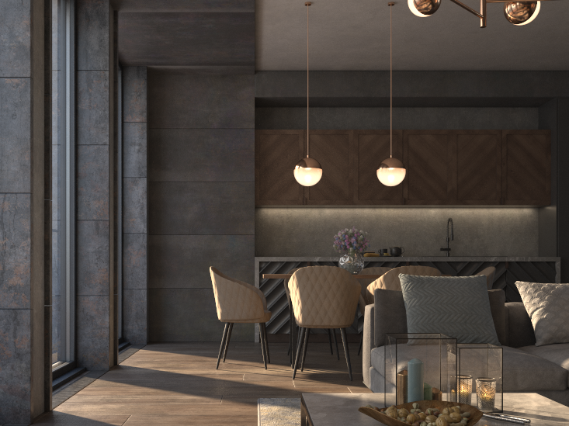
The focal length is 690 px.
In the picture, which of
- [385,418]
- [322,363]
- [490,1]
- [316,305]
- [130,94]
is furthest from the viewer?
[130,94]

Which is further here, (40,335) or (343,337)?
(343,337)

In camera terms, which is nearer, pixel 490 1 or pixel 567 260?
pixel 490 1

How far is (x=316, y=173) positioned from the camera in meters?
5.73

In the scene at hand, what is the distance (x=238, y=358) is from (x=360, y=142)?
3.08m

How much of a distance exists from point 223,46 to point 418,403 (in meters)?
5.30

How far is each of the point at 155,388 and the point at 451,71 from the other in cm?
518

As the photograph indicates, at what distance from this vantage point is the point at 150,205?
303 inches

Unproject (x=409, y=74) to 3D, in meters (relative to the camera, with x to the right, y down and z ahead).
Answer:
(1.40, -1.55, 7.94)

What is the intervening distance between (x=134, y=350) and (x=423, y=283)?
3634mm

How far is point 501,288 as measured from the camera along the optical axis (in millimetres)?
7683

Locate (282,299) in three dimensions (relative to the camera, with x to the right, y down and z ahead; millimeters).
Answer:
(-17, 968, 7586)

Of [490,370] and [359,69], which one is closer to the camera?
[490,370]

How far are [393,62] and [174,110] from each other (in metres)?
2.47

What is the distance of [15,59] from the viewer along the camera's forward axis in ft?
11.7

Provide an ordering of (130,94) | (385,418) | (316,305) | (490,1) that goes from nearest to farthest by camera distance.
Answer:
(385,418), (490,1), (316,305), (130,94)

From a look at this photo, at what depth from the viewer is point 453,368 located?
222 centimetres

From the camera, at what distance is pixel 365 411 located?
2.02 m

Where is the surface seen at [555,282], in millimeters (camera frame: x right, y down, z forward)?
(3013, 776, 7733)

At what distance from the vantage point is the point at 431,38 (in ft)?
22.6

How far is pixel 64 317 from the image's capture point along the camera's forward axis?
5.14m

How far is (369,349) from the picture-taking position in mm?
4227

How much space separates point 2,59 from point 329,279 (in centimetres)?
257
